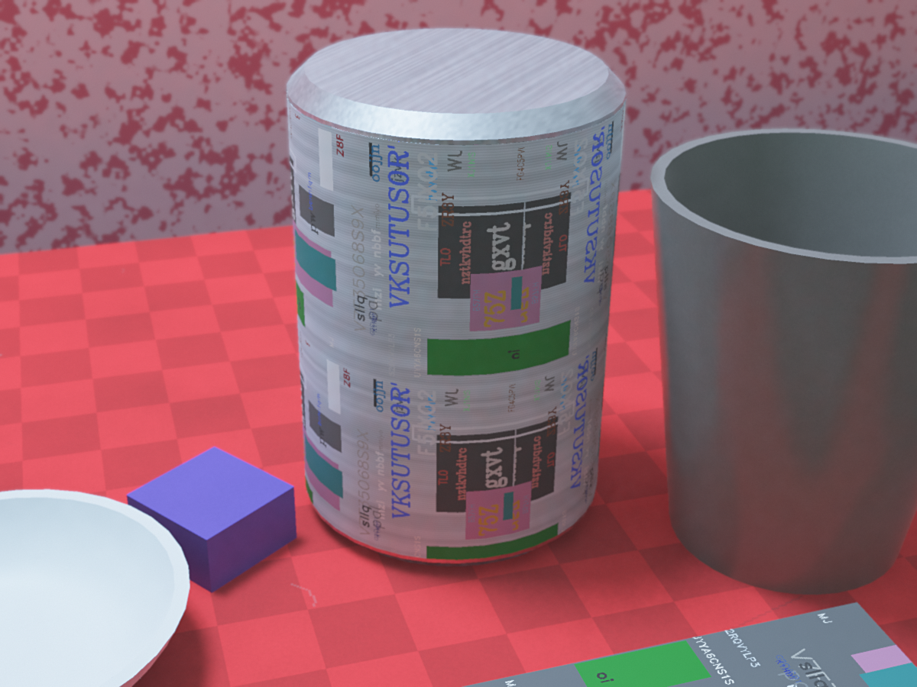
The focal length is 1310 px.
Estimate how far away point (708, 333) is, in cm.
27.5
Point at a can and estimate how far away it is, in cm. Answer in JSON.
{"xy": [453, 286], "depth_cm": 26.9}
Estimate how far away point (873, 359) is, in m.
0.261
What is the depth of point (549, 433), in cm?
29.4
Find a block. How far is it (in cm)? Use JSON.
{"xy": [220, 514], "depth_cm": 29.9}
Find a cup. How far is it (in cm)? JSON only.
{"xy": [789, 353], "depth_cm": 26.4}
